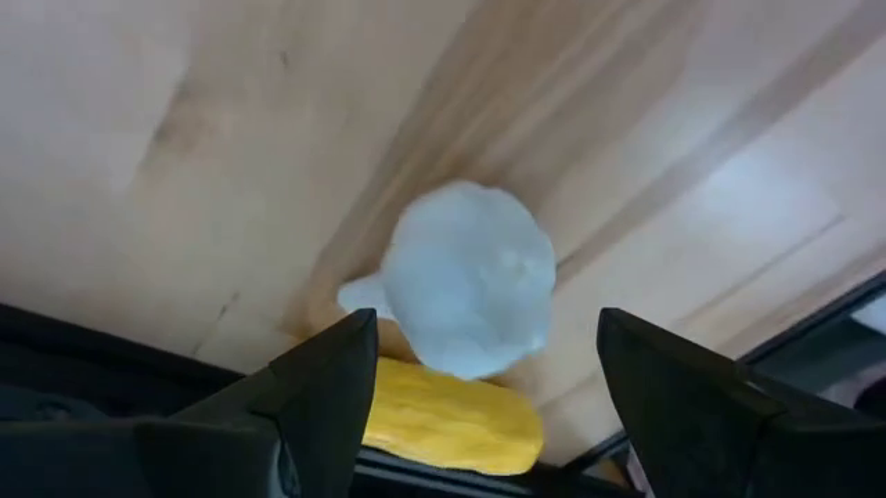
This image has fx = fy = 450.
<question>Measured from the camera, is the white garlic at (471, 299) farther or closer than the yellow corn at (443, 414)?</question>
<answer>Closer</answer>
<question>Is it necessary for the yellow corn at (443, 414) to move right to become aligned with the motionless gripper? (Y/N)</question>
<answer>Y</answer>
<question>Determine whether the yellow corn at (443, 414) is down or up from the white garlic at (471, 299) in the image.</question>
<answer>Down</answer>
